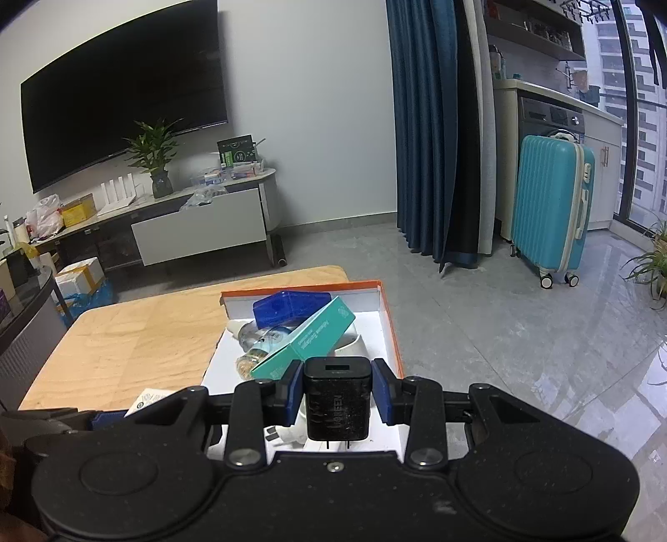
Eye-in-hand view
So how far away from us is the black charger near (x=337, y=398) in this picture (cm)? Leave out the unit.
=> 11.9
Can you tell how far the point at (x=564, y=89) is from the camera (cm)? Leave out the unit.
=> 160.4
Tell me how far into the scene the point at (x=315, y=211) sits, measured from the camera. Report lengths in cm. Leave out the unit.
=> 179.5
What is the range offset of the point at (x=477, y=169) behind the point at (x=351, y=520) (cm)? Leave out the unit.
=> 108.4
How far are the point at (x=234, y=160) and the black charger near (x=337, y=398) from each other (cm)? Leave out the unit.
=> 162.1
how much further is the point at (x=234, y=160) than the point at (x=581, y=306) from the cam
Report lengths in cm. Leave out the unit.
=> 45.6
